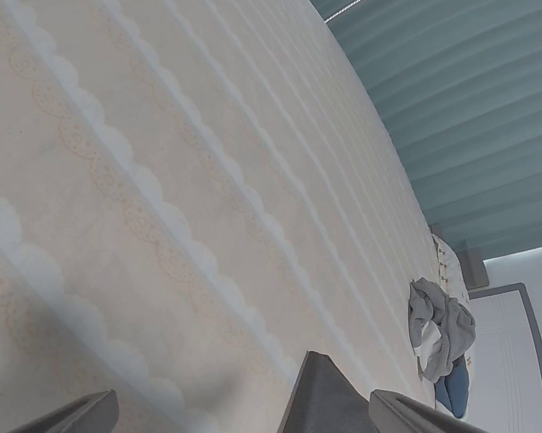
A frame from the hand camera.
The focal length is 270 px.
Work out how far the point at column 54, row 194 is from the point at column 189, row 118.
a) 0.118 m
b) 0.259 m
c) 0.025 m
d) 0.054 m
a

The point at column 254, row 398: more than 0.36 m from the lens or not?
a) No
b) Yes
a

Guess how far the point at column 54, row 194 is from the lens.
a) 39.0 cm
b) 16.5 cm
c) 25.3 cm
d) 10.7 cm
d

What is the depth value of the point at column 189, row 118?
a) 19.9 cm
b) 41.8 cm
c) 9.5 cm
a

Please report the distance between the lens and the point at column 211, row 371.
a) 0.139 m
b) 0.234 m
a

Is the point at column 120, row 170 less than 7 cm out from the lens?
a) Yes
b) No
b

